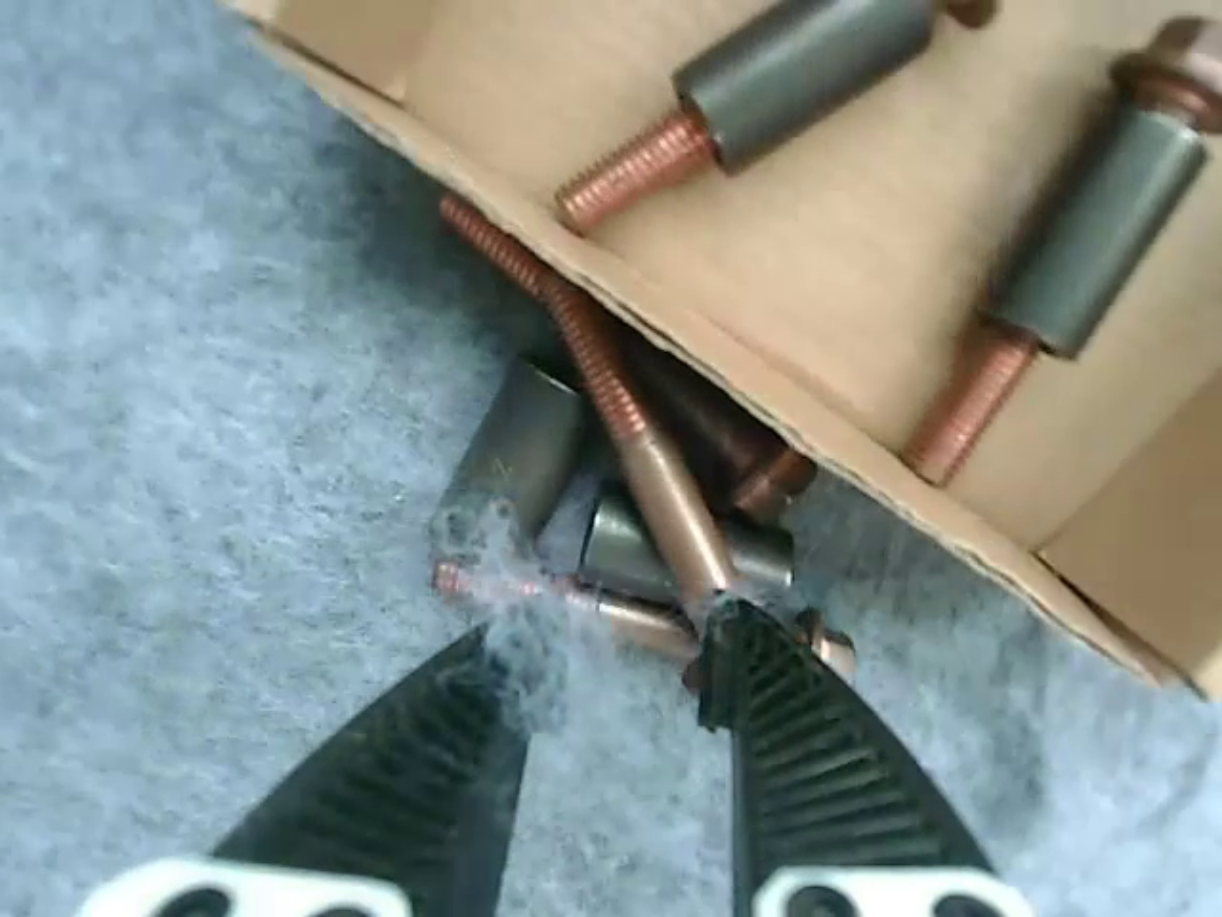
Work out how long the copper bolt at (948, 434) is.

Somewhere around 0.027 m.

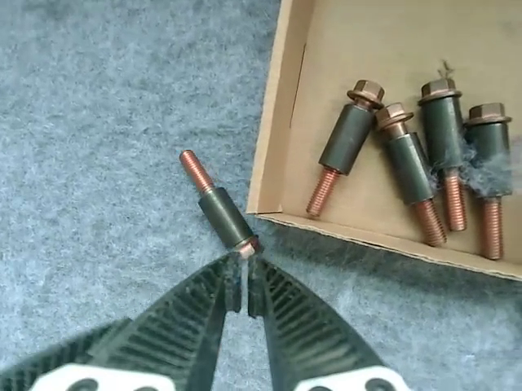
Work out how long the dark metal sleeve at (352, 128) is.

Somewhere around 0.033 m.

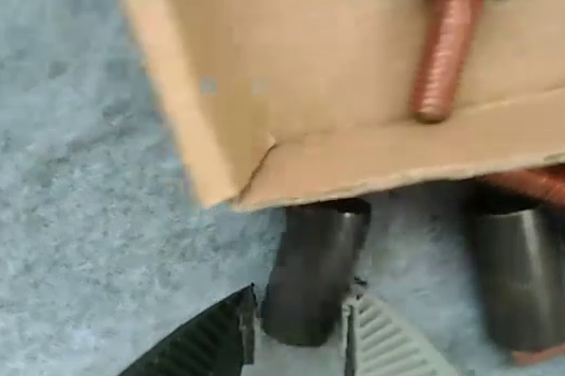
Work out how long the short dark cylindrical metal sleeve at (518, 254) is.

Somewhere around 0.036 m.

